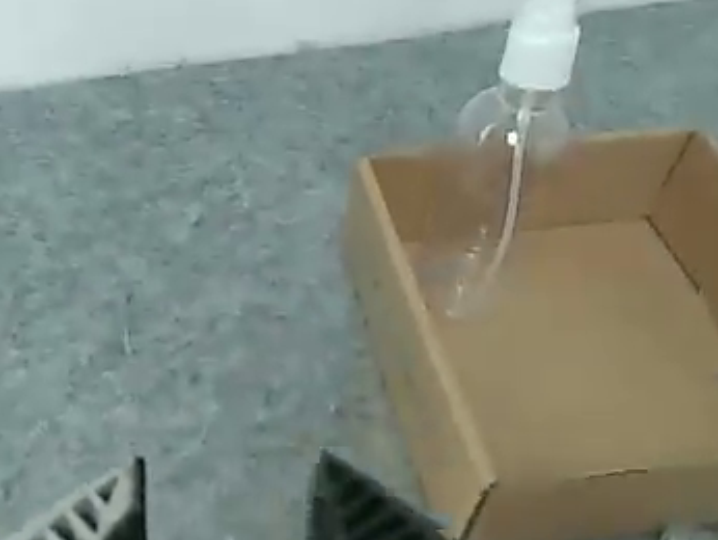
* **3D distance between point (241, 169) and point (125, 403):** 12.7 cm
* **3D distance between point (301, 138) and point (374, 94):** 4.4 cm
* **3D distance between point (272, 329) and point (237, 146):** 10.2 cm
